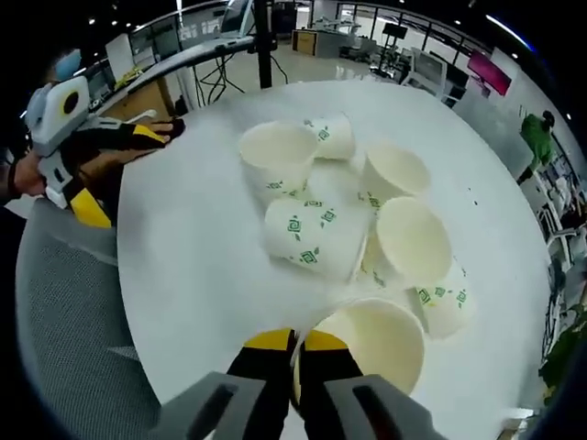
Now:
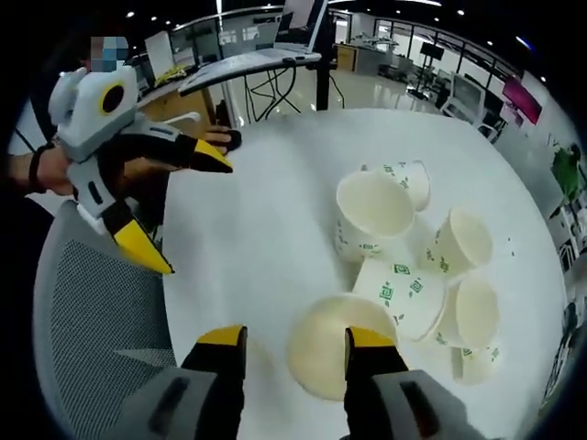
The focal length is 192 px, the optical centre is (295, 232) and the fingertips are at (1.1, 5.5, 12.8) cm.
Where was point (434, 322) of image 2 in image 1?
[358, 254]
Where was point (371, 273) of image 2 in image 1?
[278, 209]
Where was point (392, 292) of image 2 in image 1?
[300, 225]
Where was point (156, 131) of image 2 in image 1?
[104, 124]
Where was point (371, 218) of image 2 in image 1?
[272, 158]
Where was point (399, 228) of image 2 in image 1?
[298, 160]
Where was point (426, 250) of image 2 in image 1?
[357, 193]
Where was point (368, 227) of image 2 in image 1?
[268, 165]
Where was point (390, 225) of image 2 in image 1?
[289, 159]
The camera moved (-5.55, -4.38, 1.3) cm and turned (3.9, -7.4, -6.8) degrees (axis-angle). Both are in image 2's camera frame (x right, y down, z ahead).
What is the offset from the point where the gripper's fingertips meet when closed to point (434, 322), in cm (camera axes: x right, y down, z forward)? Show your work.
In image 1: (358, 254)
Lens distortion: too large to triangulate
Estimated depth ≈ 11.9 cm
Right of the camera ≈ 12.0 cm
Down from the camera ≈ 7.7 cm
From the fingertips = (right, down, depth) - fingertips = (12.0, 7.7, 11.9) - (1.1, 5.5, 12.8) = (10.9, 2.2, -0.9) cm
Between the fingers? no
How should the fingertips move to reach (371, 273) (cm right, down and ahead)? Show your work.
In image 1: (278, 209)
Lens distortion: too large to triangulate
Estimated depth ≈ 15.1 cm
Right of the camera ≈ 6.5 cm
Down from the camera ≈ 3.5 cm
From the fingertips = (right, down, depth) - fingertips = (6.5, 3.5, 15.1) - (1.1, 5.5, 12.8) = (5.4, -2.0, 2.3) cm
Between the fingers? no
